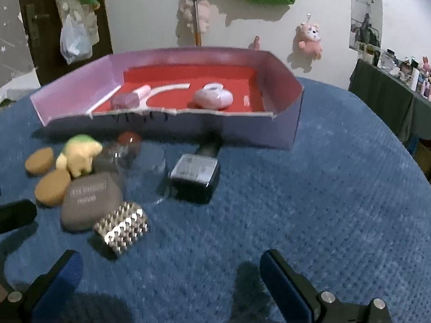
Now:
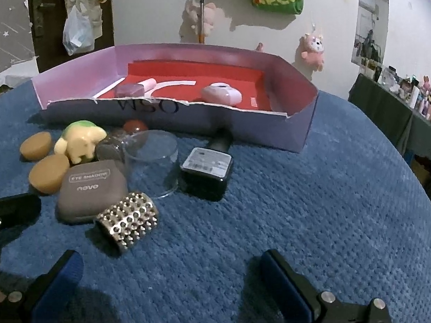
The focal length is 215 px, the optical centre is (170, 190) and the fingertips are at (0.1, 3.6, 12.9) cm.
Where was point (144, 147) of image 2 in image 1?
[138, 158]
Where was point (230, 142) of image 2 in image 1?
[220, 145]
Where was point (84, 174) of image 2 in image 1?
[83, 187]
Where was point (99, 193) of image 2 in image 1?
[97, 204]
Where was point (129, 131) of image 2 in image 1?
[123, 143]
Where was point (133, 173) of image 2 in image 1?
[128, 183]
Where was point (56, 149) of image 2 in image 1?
[57, 164]
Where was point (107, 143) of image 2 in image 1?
[103, 156]
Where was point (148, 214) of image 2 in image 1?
[138, 221]
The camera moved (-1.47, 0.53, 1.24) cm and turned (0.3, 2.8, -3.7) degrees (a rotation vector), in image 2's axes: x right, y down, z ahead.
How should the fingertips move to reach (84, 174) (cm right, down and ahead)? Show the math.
Match in image 1: (83, 187)
Lens distortion: small
With the camera's turn undone = (83, 187) rotated by (-0.3, -2.8, 3.7) degrees = (71, 182)
Disparity in x = 71 - 84 = -13 px
Pixels from centre = 71 - 170 = -99 px
Depth = (focal length · move right - pixels from centre · move ahead) / disparity = (215 · (-1.47) - (-99) · 1.24) / (-13) = (-316.05 - (-122.76)) / (-13) = -193.29 / (-13) = 14.9 cm
Right of the camera ≈ -6.3 cm
Down from the camera ≈ -1.1 cm
Offset = (right, down, depth) - fingertips = (-6.3, -1.1, 14.9) - (0.1, 3.6, 12.9) = (-6.4, -4.7, 2.0) cm
Between the fingers? no
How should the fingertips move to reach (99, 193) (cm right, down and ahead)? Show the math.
Match in image 1: (97, 204)
Lens distortion: too large to triangulate
Estimated depth ≈ 12.9 cm
Right of the camera = (x - centre x) · depth / focal length = (99 - 170) · 12.9 / 215 = -4.3 cm
Down from the camera = (y - centre y) · depth / focal length = (193 - 190) · 12.9 / 215 = 0.2 cm
Offset = (right, down, depth) - fingertips = (-4.3, 0.2, 12.9) - (0.1, 3.6, 12.9) = (-4.4, -3.4, 0.0) cm
Between the fingers? no
